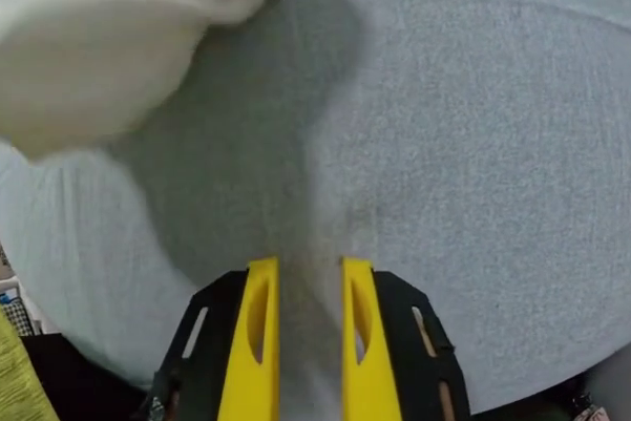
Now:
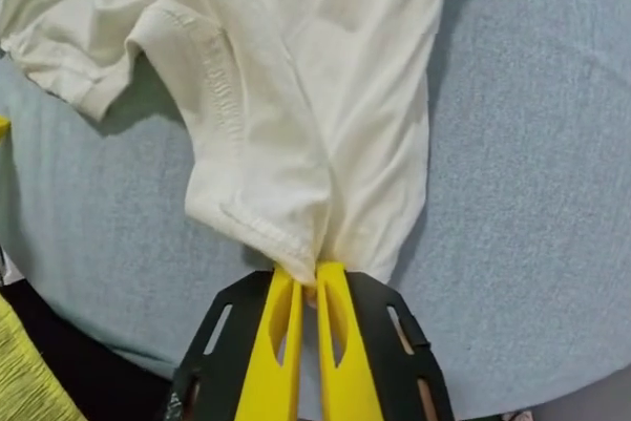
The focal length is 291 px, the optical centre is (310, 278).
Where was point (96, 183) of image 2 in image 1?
[114, 222]
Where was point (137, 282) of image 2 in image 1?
[156, 308]
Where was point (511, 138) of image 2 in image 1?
[465, 84]
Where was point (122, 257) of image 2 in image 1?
[141, 286]
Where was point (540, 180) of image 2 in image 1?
[507, 113]
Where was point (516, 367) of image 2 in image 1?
[558, 318]
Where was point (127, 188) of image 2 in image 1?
[141, 219]
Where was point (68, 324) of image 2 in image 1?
[98, 367]
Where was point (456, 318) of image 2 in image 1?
[472, 272]
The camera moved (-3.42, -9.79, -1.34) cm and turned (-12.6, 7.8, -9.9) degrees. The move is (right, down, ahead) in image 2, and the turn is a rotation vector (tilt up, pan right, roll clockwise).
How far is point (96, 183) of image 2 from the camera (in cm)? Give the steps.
Match in image 1: (114, 222)
Lens distortion: too large to triangulate
Depth by eye ≈ 35.6 cm
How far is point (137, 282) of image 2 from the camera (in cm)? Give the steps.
Match in image 1: (156, 308)
Lens distortion: too large to triangulate
Depth by eye ≈ 40.2 cm
